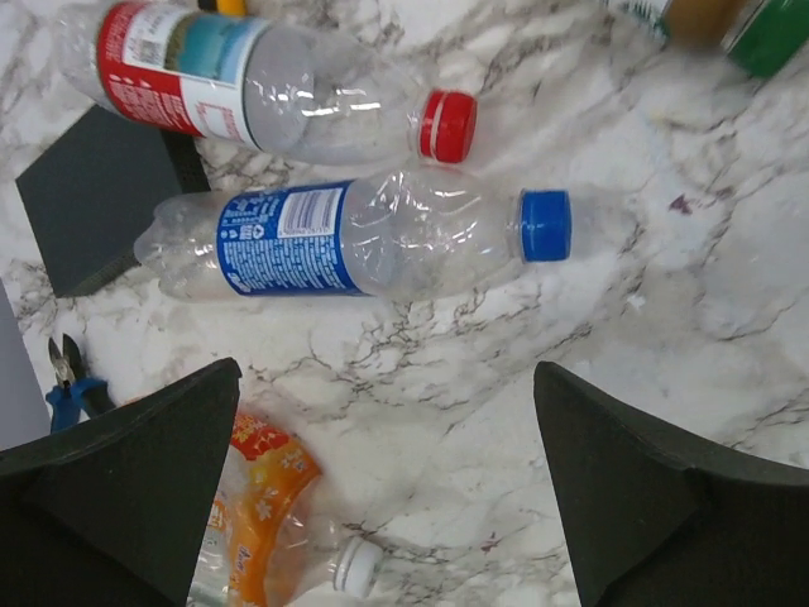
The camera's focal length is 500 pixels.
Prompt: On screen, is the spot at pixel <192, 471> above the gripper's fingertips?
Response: No

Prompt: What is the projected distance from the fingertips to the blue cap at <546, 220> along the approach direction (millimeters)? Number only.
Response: 72

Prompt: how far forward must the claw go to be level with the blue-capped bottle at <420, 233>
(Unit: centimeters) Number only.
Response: 8

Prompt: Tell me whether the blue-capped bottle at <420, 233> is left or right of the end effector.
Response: right

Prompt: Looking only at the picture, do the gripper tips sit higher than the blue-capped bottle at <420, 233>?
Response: No

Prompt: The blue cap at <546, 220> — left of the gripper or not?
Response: No

